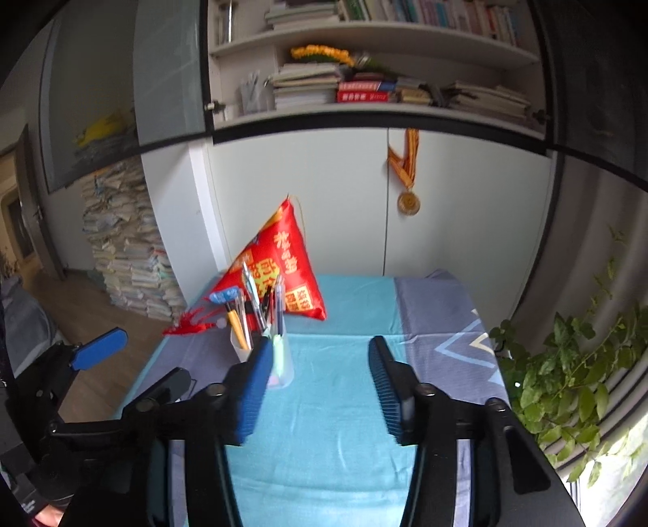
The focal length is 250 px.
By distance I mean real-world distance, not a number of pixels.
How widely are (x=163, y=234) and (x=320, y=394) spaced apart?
0.79 meters

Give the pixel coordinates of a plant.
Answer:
[567,373]

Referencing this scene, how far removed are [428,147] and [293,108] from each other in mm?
367

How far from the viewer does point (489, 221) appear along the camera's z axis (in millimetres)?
596

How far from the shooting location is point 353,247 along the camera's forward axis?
733 millimetres

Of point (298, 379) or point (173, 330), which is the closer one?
point (298, 379)

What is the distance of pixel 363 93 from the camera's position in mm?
502

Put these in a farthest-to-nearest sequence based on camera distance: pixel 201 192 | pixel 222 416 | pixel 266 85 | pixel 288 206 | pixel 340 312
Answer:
pixel 201 192 → pixel 266 85 → pixel 340 312 → pixel 288 206 → pixel 222 416

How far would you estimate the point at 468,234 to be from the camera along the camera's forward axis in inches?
24.95

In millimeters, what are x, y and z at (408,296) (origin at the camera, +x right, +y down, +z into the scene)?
(169, 38, 467)

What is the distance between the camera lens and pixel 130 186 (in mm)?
773

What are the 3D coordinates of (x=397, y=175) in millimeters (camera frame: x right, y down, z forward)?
(194, -260, 581)

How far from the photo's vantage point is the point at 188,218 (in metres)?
0.70

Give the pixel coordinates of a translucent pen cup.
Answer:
(280, 361)

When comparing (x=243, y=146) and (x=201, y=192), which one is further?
(x=201, y=192)

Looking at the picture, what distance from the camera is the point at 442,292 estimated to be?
1.533 feet

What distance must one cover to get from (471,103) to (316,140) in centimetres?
50.3

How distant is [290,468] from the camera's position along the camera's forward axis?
0.728 feet

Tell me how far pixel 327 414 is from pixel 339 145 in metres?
0.59
